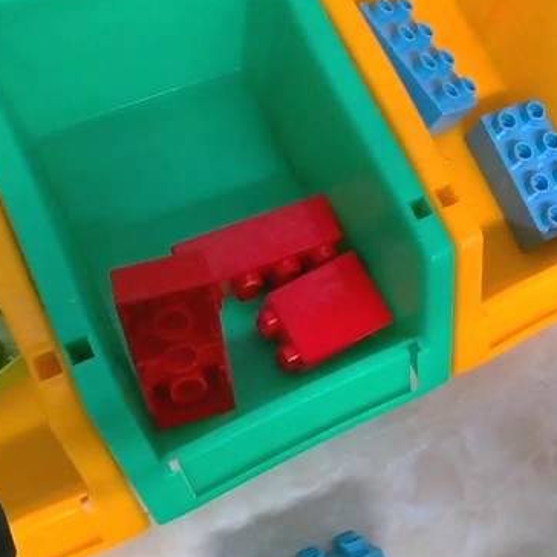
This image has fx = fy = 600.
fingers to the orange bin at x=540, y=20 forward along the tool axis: 9 in
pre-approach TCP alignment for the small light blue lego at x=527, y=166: 4 in to the right / 0 in up
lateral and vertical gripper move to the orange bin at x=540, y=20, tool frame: 4 in to the right / 3 in up
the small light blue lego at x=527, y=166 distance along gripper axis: 8 in
